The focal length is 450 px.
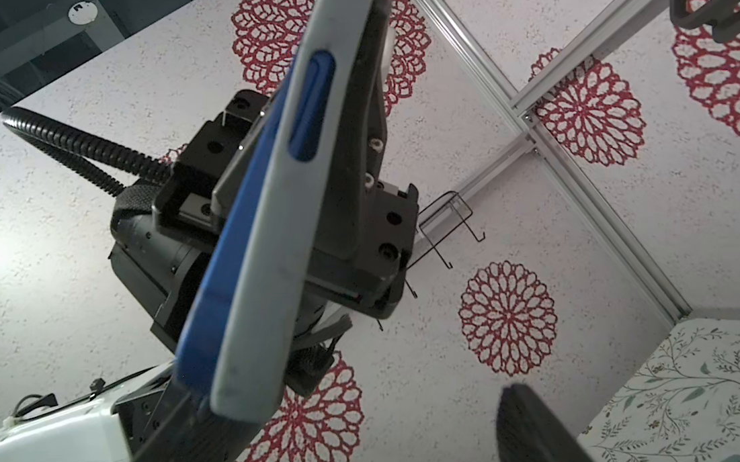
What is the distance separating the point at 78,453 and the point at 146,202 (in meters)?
0.15

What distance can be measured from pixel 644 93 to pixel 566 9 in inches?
6.11

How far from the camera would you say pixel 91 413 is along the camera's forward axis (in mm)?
282

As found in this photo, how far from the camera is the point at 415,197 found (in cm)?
20.7

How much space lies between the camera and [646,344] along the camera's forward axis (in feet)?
2.69

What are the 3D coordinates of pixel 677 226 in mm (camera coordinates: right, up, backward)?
(475, 11, -710)

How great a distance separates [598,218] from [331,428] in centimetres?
56.0

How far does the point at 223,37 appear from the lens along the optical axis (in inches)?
31.16

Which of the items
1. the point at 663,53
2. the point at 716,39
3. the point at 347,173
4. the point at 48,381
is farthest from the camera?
the point at 48,381

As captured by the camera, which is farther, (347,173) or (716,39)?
(716,39)

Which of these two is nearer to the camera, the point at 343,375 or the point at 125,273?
the point at 125,273

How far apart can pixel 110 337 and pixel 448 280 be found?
0.54 m

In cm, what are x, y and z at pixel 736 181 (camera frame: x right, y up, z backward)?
(47.1, 6.3, -58.3)

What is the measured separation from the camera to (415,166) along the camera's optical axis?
2.638 ft

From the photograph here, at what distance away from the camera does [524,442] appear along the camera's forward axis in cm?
8.6

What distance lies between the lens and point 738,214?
61.2 cm

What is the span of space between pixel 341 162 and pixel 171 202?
77 mm

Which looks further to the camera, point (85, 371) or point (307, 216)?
point (85, 371)

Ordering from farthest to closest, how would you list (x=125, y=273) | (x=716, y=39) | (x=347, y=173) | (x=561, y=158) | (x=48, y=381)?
1. (x=561, y=158)
2. (x=48, y=381)
3. (x=716, y=39)
4. (x=125, y=273)
5. (x=347, y=173)

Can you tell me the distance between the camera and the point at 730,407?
56.2cm

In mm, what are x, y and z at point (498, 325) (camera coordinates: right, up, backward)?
(214, -141, -794)

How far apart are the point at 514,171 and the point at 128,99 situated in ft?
2.31

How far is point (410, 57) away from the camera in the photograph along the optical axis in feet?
2.73
